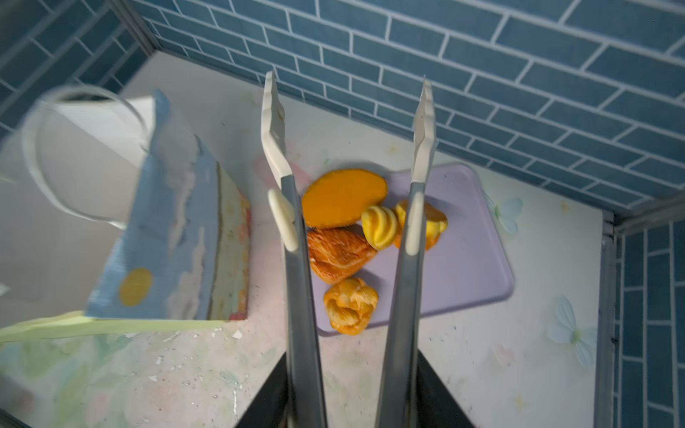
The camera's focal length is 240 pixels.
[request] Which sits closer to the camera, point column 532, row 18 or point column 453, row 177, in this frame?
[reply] point column 532, row 18
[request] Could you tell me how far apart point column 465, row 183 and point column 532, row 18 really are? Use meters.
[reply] 0.272
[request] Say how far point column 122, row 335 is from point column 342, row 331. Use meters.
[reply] 0.384
